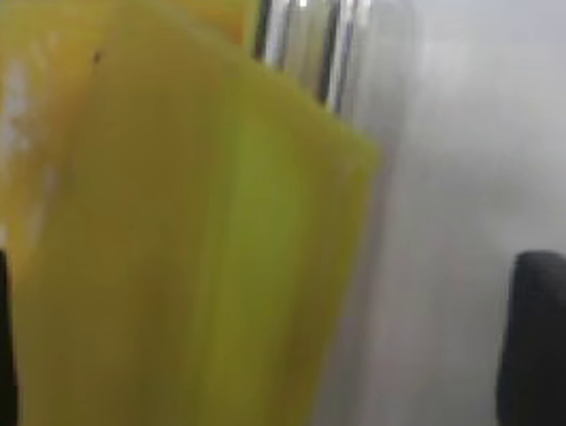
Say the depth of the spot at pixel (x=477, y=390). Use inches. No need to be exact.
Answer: approximately 8 in
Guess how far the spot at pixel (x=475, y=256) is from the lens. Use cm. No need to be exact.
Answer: approximately 19 cm
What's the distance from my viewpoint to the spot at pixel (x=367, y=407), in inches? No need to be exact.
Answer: approximately 8 in
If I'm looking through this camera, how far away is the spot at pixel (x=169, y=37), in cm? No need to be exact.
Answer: approximately 15 cm
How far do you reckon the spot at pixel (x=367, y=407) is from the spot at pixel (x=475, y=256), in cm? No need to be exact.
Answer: approximately 4 cm
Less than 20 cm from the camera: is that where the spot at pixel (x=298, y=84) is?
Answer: yes
